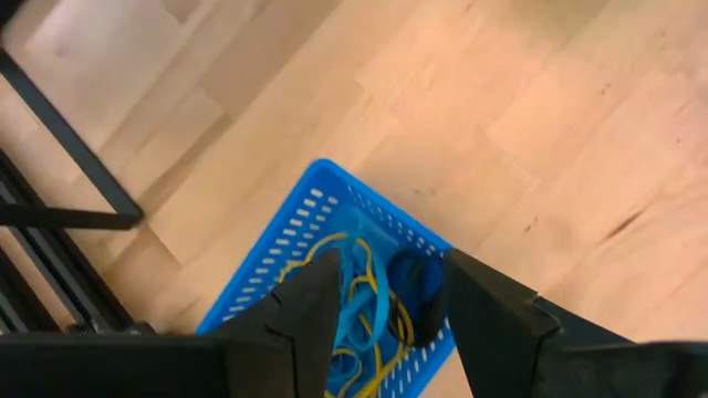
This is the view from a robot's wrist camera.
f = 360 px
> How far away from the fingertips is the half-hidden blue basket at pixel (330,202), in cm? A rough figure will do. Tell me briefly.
The half-hidden blue basket at pixel (330,202) sits 13 centimeters from the gripper's fingertips.
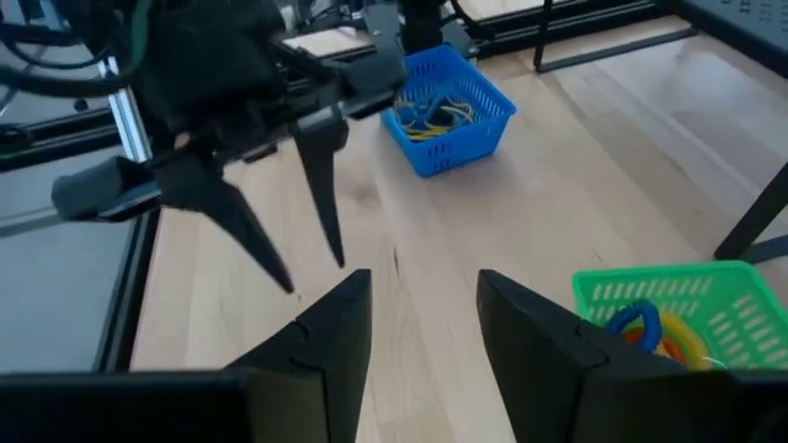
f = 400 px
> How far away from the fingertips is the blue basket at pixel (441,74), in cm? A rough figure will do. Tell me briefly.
The blue basket at pixel (441,74) sits 43 centimeters from the gripper's fingertips.
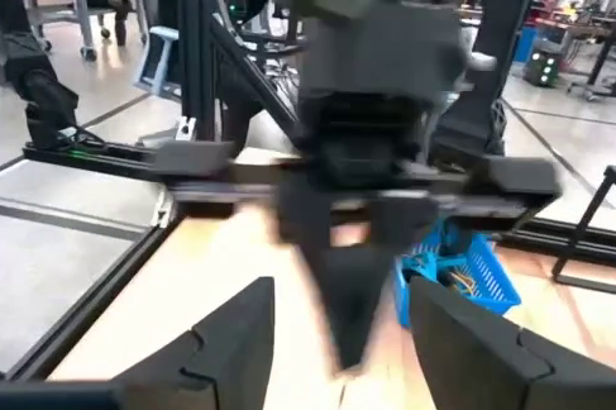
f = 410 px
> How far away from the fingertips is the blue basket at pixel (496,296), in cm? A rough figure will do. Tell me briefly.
The blue basket at pixel (496,296) sits 35 centimeters from the gripper's fingertips.
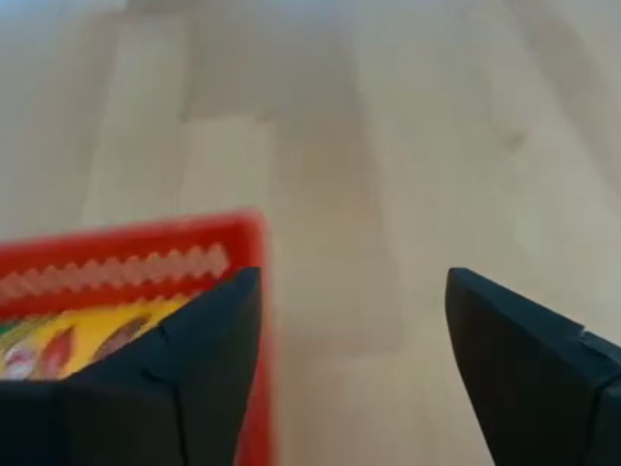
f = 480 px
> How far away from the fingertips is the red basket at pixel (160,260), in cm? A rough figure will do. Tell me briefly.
The red basket at pixel (160,260) sits 7 centimeters from the gripper's fingertips.
